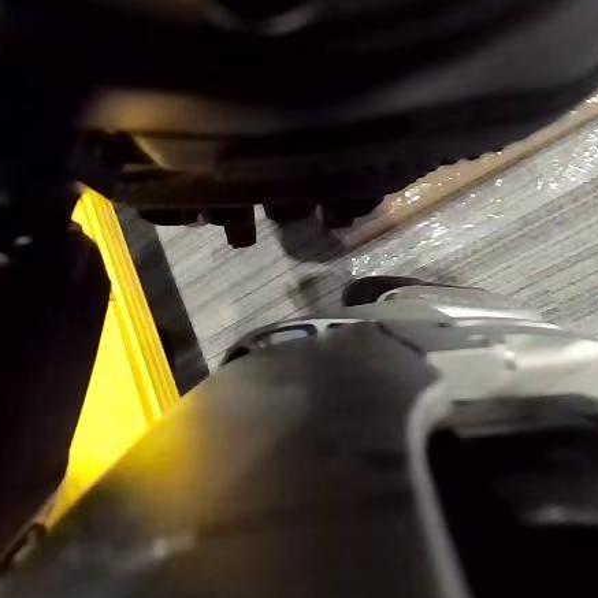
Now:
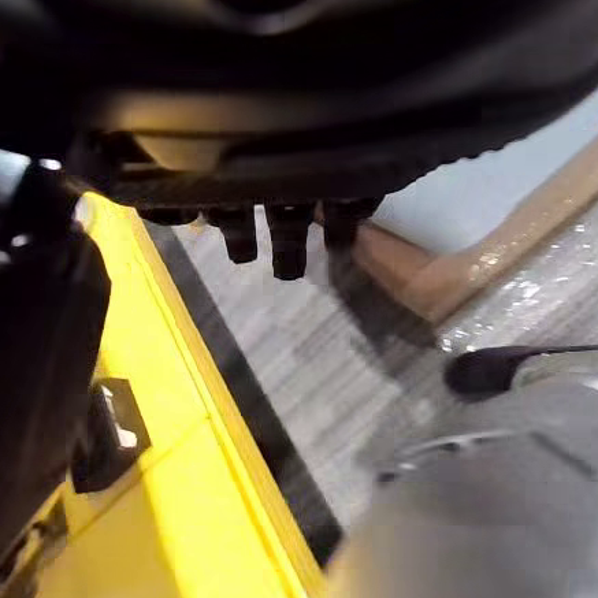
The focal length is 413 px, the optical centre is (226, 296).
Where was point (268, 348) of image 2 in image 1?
[190, 243]
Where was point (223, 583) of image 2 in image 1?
[105, 444]
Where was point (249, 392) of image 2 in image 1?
[161, 284]
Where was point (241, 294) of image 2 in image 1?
hidden
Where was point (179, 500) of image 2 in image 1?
hidden
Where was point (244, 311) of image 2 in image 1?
hidden
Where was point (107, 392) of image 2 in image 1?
hidden
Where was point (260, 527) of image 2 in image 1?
[148, 401]
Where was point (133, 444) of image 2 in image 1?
hidden
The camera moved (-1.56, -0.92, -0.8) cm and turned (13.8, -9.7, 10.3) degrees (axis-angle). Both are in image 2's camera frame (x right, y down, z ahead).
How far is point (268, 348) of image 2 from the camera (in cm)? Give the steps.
Match in image 1: (190, 243)
Lens distortion: small
Without the rotation = (190, 243) rotated by (-13.8, 9.7, -10.3) degrees = (260, 344)
Shift in x = 260 - 268 = -8 px, too small to triangulate
Depth ≈ 76.4 cm
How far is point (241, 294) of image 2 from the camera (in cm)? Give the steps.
Match in image 1: hidden, so can't triangulate
Depth ≈ 82.4 cm
